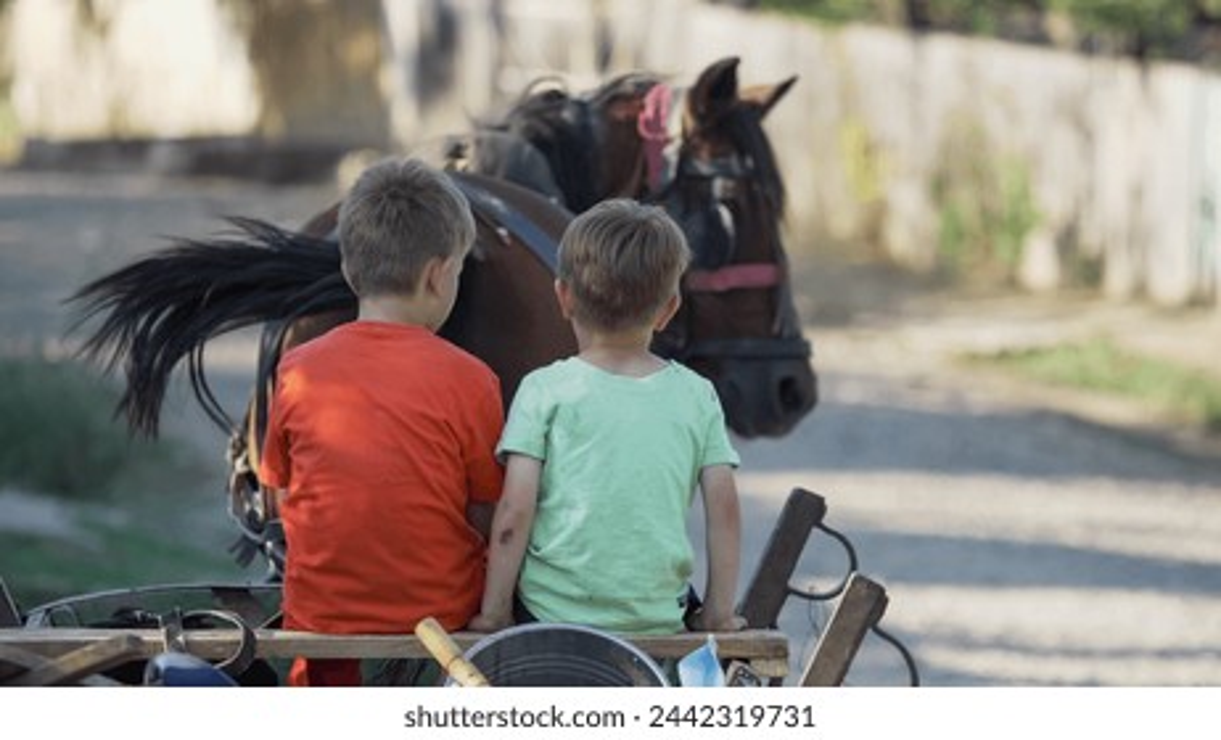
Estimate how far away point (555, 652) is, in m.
9.148
